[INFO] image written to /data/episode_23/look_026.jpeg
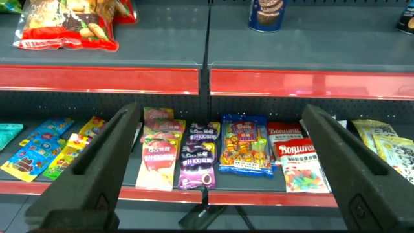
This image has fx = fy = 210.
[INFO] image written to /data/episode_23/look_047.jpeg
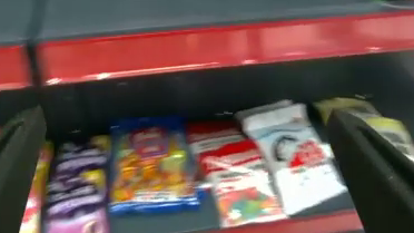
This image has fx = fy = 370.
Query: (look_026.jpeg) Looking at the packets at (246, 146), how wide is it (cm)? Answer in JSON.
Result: {"value_cm": 15.1}
